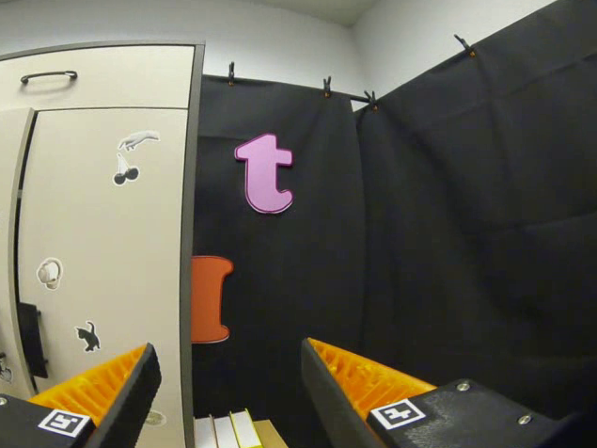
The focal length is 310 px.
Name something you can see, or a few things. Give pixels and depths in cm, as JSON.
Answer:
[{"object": "shoe cabinet", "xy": [61, 252], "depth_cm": 31.3}]

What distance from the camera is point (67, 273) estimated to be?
31.5 centimetres

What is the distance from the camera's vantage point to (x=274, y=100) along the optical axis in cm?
98.0

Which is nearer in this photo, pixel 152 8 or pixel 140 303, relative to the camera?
pixel 140 303

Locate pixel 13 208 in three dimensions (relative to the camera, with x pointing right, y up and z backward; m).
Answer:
(-0.398, 0.017, -0.279)

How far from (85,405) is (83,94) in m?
0.49

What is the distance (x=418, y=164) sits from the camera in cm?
93.4

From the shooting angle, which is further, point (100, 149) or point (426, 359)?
point (426, 359)

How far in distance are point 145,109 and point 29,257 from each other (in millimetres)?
313

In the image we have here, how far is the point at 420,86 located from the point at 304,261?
79.3 centimetres

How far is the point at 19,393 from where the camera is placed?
0.24 metres

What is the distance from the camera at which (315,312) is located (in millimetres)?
927

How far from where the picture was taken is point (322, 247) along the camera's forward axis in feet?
3.16

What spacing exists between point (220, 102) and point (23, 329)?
0.92 meters

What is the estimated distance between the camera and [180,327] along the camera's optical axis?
0.37 meters

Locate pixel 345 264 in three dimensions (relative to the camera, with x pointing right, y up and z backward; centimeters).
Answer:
(16.1, -15.4, -98.8)

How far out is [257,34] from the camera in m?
1.44

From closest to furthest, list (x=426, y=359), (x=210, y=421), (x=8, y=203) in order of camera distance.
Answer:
1. (x=8, y=203)
2. (x=210, y=421)
3. (x=426, y=359)
